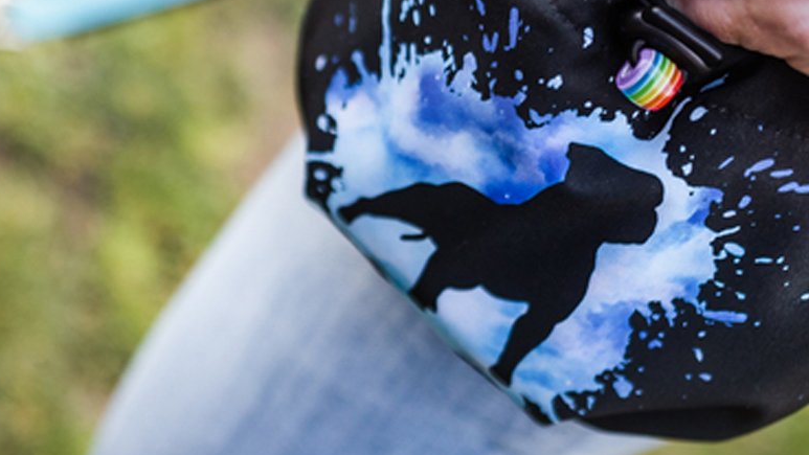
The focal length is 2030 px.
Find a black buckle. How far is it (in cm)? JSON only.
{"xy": [676, 38], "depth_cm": 48.9}
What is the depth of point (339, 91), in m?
0.560
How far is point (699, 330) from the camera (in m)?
0.521
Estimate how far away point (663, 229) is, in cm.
51.2
